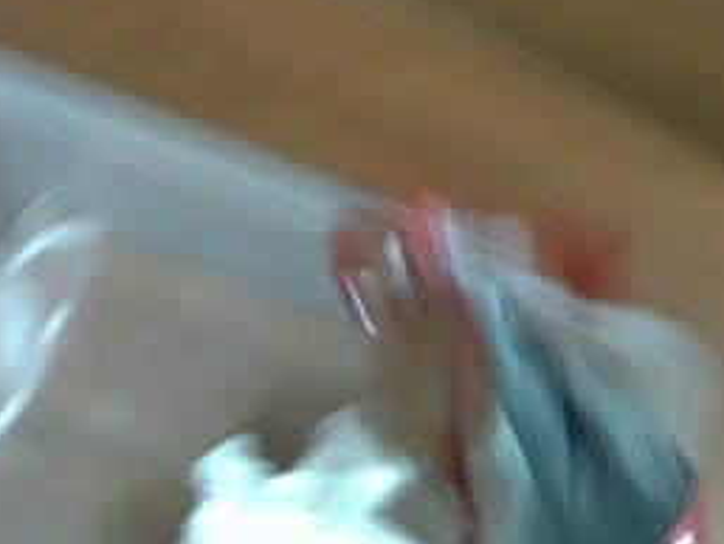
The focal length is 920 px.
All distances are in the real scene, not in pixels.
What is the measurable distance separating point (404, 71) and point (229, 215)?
0.370 ft

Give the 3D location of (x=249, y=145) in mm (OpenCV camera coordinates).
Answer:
(-52, -59, 450)

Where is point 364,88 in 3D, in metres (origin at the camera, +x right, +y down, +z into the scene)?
(0.003, -0.088, 0.456)

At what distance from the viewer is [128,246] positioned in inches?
17.12

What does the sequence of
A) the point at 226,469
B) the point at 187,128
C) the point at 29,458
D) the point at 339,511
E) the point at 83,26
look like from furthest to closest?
the point at 83,26
the point at 187,128
the point at 29,458
the point at 226,469
the point at 339,511

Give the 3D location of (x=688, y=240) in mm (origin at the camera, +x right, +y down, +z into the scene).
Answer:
(149, -14, 403)

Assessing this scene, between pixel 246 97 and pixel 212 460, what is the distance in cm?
18.7

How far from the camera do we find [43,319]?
0.424 m

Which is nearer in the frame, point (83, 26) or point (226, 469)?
point (226, 469)

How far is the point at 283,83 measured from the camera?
46.2cm

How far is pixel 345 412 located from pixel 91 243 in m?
0.144

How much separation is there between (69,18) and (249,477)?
0.882 ft

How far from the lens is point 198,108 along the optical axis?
46.2 cm

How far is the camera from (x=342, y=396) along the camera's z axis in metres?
0.393

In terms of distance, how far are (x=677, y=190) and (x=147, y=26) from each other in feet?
0.901

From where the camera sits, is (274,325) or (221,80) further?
(221,80)

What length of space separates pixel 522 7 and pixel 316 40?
10.4 cm

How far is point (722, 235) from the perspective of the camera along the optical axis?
403 mm

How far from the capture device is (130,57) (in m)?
0.478

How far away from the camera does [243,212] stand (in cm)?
42.3

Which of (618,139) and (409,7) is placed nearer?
(618,139)

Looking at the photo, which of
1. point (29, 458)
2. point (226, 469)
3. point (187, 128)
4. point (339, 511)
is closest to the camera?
point (339, 511)

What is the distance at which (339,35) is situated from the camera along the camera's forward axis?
470 mm
